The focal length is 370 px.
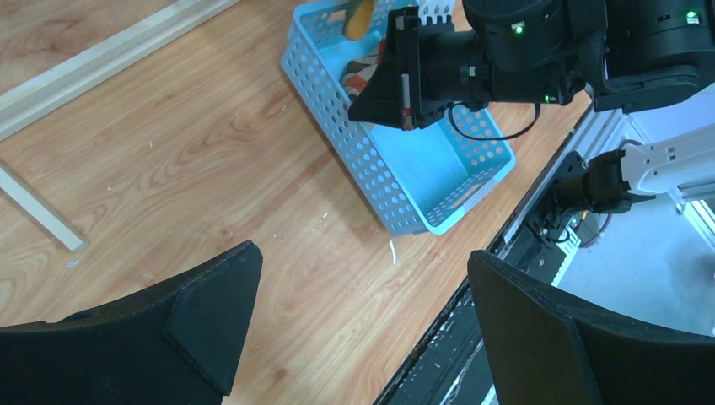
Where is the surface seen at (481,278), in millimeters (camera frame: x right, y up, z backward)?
(43, -26, -132)

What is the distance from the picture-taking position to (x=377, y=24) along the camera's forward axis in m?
0.531

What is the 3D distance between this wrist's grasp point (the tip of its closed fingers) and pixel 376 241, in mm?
351

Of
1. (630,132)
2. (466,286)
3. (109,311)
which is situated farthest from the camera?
(630,132)

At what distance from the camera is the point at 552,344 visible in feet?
0.268

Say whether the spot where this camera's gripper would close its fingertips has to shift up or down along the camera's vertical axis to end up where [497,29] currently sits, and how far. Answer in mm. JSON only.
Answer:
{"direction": "up", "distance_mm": 125}

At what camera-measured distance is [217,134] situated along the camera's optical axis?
0.444 m

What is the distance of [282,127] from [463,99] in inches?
10.02

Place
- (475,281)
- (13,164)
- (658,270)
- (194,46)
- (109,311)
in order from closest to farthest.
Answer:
1. (109,311)
2. (475,281)
3. (13,164)
4. (194,46)
5. (658,270)

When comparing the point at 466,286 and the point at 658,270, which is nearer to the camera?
the point at 466,286

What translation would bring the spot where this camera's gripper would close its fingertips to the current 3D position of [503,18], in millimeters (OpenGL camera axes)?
(81, 125, -57)

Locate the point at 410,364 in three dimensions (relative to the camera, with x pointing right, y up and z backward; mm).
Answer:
(62, -213, -490)

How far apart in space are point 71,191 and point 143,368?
40.4cm

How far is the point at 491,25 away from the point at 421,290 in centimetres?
37.1

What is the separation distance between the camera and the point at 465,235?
0.556 m

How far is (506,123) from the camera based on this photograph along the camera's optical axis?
2.077 feet

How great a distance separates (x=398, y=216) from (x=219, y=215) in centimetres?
21.3

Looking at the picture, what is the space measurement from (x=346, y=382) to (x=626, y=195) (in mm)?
460

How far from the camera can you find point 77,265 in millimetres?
367

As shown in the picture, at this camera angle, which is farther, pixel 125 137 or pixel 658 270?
pixel 658 270

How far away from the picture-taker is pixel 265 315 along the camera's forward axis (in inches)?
16.80

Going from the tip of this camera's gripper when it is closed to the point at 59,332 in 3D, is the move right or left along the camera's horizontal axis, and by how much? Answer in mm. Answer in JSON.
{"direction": "left", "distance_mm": 44}

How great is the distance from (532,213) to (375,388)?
1.241 feet

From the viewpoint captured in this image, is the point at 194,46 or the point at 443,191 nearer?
the point at 194,46

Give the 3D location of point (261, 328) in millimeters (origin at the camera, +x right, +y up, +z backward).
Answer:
(-119, -142, -422)

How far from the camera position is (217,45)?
1.518 feet

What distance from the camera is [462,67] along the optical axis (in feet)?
0.953
